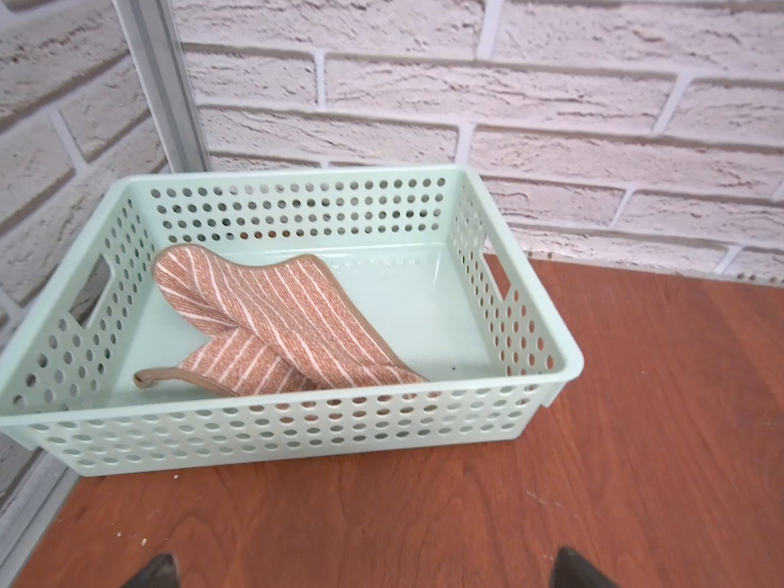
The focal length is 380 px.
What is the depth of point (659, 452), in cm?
27.7
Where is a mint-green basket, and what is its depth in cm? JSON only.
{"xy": [401, 229], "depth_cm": 40.6}
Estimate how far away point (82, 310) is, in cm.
28.7
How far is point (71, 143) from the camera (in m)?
0.298
